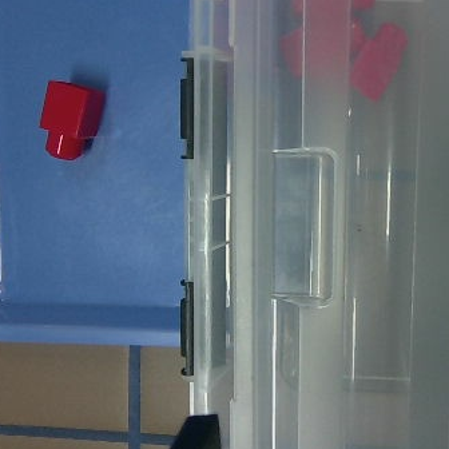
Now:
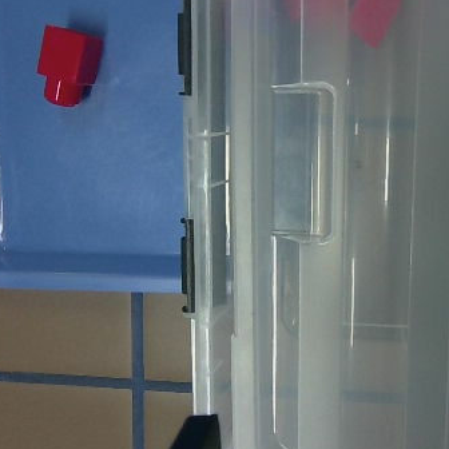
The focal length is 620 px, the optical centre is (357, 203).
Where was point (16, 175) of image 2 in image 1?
[16, 227]
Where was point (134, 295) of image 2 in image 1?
[132, 349]
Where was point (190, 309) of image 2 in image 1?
[189, 372]
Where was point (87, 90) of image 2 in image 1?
[88, 143]
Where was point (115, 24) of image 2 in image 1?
[117, 78]
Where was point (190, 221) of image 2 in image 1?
[190, 283]
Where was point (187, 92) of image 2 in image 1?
[189, 156]
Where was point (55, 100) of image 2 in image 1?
[56, 154]
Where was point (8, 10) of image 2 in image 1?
[12, 64]
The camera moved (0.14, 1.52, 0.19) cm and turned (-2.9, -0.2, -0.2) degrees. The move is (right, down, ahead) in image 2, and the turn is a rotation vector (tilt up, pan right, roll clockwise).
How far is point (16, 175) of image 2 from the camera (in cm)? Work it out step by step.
Match in image 1: (16, 227)
Lens distortion: small
With the camera's turn undone = (16, 227) rotated by (2.9, 0.2, 0.2) degrees = (19, 194)
Parallax in y = 194 - 175 = 19 px
Pixels from centre = 194 - 203 = -9 px
Depth = (focal length * move down - pixels from centre * move ahead) / parallax = (620 * 1.52 - (-9) * 0.19) / 19 = (942.4 - (-1.71)) / 19 = 944.11 / 19 = 49.7 cm
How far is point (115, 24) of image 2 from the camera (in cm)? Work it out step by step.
Match in image 1: (117, 78)
Lens distortion: small
With the camera's turn undone = (117, 78) rotated by (2.9, 0.2, 0.2) degrees = (117, 44)
Parallax in y = 44 - 24 = 20 px
Pixels from centre = 44 - 203 = -159 px
Depth = (focal length * move down - pixels from centre * move ahead) / parallax = (620 * 1.52 - (-159) * 0.19) / 20 = (942.4 - (-30.21)) / 20 = 972.61 / 20 = 48.6 cm
